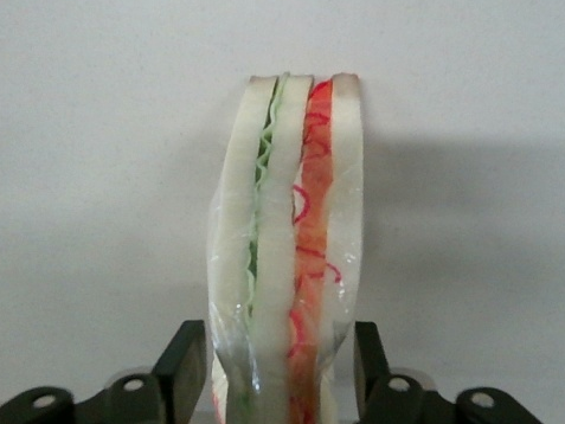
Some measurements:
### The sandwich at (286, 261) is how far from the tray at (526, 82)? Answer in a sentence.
The 3D distance between the tray at (526, 82) and the sandwich at (286, 261) comes to 13.2 cm.

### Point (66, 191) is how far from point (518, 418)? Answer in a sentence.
The 3D distance between point (518, 418) and point (66, 191) comes to 19.8 cm.

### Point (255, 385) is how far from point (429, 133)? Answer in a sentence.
The 3D distance between point (429, 133) and point (255, 385) comes to 12.6 cm.

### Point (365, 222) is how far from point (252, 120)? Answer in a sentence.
The 3D distance between point (252, 120) and point (365, 222) comes to 7.7 cm.

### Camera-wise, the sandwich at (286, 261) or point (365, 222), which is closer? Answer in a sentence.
Looking at the sandwich at (286, 261) and point (365, 222), the camera sits closer to the sandwich at (286, 261).

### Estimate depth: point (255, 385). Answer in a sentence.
Point (255, 385) has a depth from the camera of 14.2 cm.

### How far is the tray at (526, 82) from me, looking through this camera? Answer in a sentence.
The camera sees the tray at (526, 82) at a depth of 18.6 cm.

